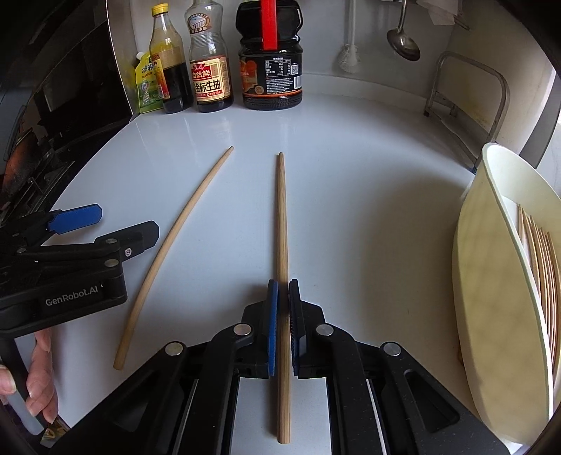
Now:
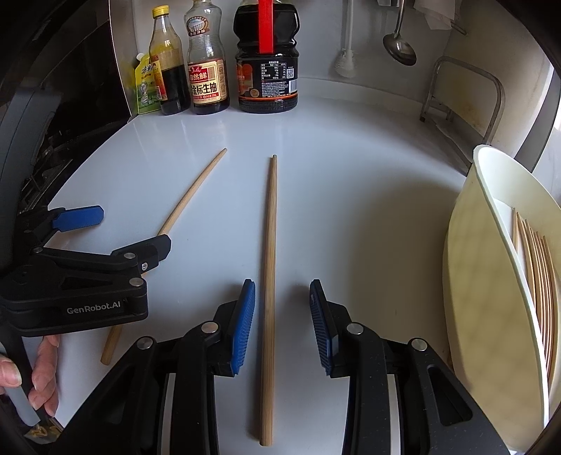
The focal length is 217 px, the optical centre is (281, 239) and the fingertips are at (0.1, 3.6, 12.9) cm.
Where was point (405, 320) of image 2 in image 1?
[415, 321]
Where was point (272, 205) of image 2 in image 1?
[282, 204]
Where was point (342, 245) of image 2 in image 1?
[352, 245]
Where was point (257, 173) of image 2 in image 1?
[265, 171]
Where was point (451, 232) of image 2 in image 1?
[461, 231]
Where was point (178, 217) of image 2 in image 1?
[187, 218]
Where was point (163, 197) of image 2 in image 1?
[171, 197]
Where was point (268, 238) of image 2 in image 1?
[279, 238]
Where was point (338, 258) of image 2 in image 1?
[348, 259]
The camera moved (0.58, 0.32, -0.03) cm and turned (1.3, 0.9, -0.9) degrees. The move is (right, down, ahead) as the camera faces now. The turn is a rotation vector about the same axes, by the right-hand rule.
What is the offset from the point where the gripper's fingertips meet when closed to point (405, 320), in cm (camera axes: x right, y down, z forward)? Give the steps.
In image 1: (415, 321)
Lens distortion: too large to triangulate
Estimated depth: about 11.4 cm
Right of the camera: about 7.8 cm
Down from the camera: about 5.2 cm
From the fingertips = (right, down, depth) - fingertips = (7.8, 5.2, 11.4) - (0.1, 3.6, 12.9) = (7.7, 1.6, -1.5) cm
If I closed now, would that point be between the fingertips? no
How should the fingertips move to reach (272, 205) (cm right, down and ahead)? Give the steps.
In image 1: (282, 204)
Lens distortion: small
Without the rotation = (282, 204) rotated by (-1.3, -0.9, 0.9) degrees = (279, 209)
Shift in x = 279 - 272 = 7 px, too small to triangulate
Estimated depth: about 16.9 cm
Right of the camera = (x - centre x) * depth / focal length = (272 - 281) * 16.9 / 217 = -0.7 cm
Down from the camera = (y - centre y) * depth / focal length = (205 - 239) * 16.9 / 217 = -2.6 cm
From the fingertips = (right, down, depth) - fingertips = (-0.7, -2.6, 16.9) - (0.1, 3.6, 12.9) = (-0.8, -6.2, 4.0) cm
If I closed now, would that point be between the fingertips? no
